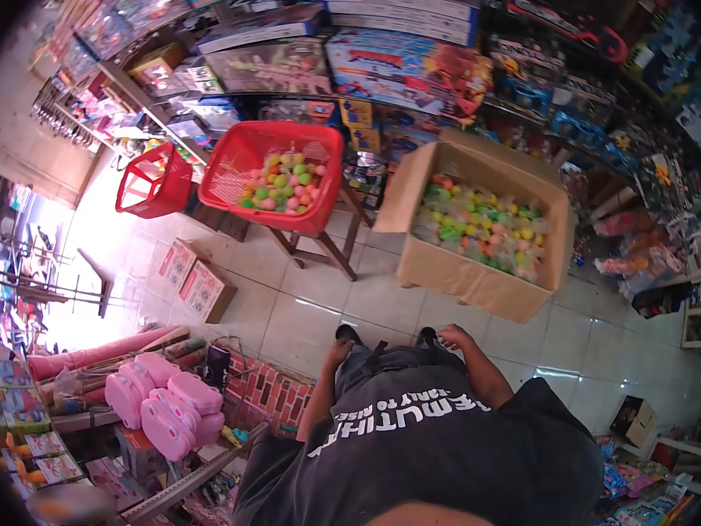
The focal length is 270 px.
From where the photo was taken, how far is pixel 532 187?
2.033 feet

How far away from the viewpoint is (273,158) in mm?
802

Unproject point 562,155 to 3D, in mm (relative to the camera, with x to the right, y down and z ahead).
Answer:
(908, -468, 830)

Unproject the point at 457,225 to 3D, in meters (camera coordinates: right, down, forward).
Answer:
(0.297, -0.105, 0.709)

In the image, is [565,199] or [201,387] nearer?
[565,199]

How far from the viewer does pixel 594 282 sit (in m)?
1.211

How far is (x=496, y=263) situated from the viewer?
26.14 inches

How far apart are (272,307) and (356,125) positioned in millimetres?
1105

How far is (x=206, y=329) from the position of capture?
1602mm

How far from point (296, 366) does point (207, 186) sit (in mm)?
1076

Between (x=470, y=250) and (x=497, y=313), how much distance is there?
184 millimetres

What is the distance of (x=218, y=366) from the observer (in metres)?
1.370

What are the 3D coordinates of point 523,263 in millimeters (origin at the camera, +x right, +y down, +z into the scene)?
(466, 1, 622)

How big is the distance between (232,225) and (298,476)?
1473 mm

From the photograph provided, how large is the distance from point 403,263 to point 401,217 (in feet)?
0.367

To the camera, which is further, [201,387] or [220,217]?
[220,217]

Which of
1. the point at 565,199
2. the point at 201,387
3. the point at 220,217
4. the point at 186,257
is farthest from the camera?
the point at 186,257

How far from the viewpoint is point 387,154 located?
1363 millimetres

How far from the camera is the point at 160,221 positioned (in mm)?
1809

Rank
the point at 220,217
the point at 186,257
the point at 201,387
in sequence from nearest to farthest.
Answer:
1. the point at 201,387
2. the point at 220,217
3. the point at 186,257

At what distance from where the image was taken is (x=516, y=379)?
4.017ft

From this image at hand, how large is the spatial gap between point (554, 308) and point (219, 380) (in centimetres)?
205.3
